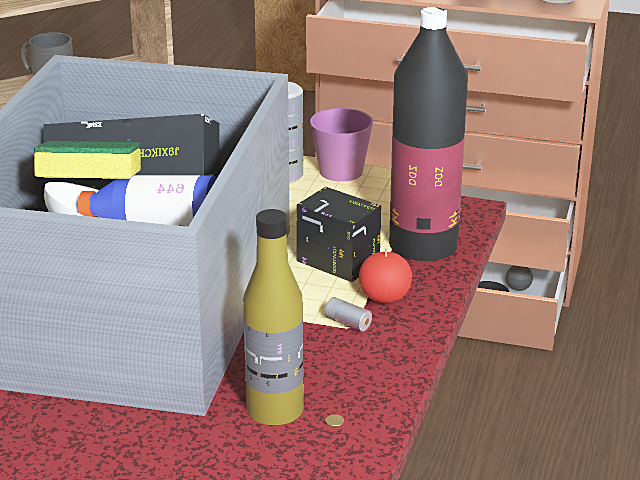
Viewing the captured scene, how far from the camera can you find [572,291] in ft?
10.203

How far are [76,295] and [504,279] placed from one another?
187.6cm

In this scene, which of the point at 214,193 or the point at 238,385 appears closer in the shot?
the point at 214,193

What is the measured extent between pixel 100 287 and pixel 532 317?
1635 millimetres

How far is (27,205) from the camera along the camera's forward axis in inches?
64.71

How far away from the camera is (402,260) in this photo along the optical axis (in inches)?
62.91

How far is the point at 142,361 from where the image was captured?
4.611 ft

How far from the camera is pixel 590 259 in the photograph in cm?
323.4

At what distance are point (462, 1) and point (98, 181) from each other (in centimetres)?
137.5

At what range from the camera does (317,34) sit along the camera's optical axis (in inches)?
109.07

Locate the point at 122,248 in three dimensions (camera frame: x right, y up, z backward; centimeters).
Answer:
(-19.4, -0.8, -134.1)

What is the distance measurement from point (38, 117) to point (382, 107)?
4.490 ft

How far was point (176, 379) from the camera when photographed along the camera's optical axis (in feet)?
4.619

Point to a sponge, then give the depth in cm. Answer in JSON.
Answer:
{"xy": [87, 159], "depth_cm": 150.8}

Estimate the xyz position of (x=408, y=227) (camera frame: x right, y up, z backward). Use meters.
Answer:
(0.109, 0.015, -1.683)

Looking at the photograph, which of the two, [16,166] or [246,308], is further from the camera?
[16,166]

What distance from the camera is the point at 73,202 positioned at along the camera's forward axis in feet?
5.095

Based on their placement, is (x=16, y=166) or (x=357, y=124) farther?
(x=357, y=124)
